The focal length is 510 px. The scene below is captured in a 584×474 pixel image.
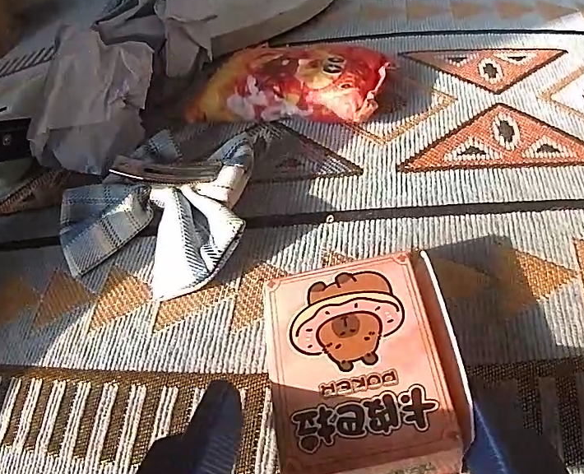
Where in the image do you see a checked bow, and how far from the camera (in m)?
(167, 206), 0.178 m

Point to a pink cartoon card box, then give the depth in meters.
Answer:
[356,354], 0.113 meters

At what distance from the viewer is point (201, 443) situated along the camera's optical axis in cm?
8.7

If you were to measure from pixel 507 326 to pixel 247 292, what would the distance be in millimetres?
80

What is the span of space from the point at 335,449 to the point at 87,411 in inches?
3.34

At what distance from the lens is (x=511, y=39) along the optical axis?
0.232 meters

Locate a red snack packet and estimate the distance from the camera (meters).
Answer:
[294,82], 0.201 meters

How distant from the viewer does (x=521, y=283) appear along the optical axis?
140 mm

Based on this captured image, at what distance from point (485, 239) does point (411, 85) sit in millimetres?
94

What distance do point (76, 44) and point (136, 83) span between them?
32 millimetres

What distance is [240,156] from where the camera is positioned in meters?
0.181

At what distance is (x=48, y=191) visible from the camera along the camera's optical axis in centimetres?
22.3

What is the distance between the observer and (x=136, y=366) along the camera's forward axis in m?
0.150

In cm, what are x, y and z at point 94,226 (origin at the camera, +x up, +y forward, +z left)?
(0.4, 18.1, 7.5)

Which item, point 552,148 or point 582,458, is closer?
point 582,458

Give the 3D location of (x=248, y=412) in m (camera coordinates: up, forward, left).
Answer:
(-0.048, 0.132, 0.012)

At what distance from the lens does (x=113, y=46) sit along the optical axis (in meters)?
0.197

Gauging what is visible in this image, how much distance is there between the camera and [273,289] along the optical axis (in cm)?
13.0

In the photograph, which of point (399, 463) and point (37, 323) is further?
point (37, 323)

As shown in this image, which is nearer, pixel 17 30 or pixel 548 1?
pixel 548 1
